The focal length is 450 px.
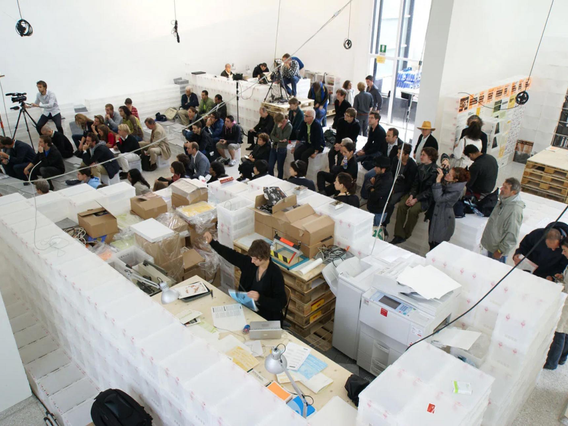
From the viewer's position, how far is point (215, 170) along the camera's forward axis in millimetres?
6414

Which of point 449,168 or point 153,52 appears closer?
point 449,168

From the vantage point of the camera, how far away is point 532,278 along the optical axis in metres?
3.30

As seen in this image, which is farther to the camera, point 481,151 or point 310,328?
point 481,151

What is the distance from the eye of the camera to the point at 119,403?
2730mm

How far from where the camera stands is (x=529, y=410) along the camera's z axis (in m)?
3.80

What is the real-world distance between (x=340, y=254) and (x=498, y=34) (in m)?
6.09

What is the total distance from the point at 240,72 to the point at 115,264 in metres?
9.72

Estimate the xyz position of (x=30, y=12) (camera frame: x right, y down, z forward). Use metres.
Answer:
(-5.04, -3.99, 8.90)

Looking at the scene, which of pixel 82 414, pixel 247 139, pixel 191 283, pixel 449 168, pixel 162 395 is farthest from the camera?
pixel 247 139

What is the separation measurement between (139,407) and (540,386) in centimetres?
346

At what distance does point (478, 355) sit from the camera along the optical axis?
3.22 m

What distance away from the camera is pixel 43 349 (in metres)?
3.98

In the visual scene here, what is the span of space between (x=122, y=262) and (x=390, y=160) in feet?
11.7

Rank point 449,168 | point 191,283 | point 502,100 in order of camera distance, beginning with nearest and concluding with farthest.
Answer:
point 191,283 < point 449,168 < point 502,100

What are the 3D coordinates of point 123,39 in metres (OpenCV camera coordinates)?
(-3.72, -4.02, 10.36)

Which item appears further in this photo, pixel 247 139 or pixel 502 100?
pixel 247 139

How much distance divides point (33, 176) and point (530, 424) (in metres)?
7.54

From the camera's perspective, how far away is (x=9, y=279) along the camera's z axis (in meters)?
4.54

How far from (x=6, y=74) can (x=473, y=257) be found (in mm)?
9441

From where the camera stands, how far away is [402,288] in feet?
11.3

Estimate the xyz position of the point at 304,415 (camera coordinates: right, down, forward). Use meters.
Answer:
(0.13, 1.26, 2.77)

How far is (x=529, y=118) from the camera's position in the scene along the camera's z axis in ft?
29.0
